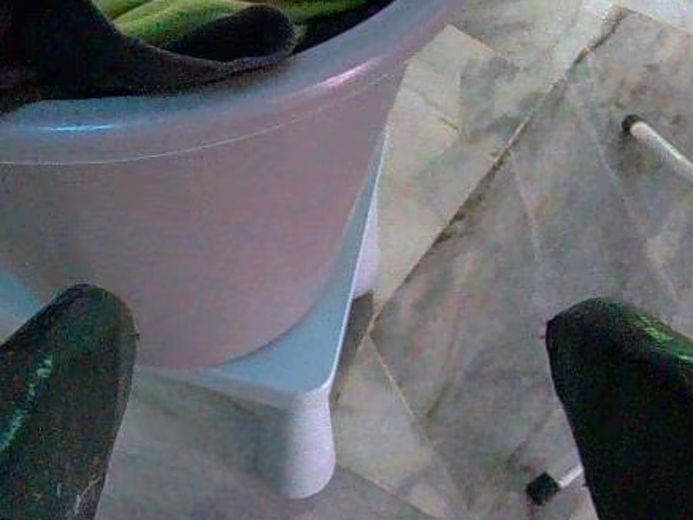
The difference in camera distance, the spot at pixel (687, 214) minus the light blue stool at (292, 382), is 458 millimeters.
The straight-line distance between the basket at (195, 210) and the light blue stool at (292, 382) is 232 millimeters.
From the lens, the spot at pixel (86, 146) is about 167 millimeters away.
